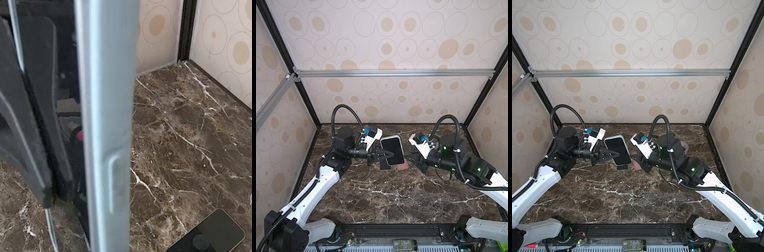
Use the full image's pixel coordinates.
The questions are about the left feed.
- I'd like the distance from the camera to the bare phone located at (x=203, y=247).
- 42.9 centimetres
- I'd like the distance from the camera to the point at (x=249, y=161).
- 56.9 centimetres
- I'd like the distance from the camera to the point at (x=22, y=64).
- 12.1 centimetres
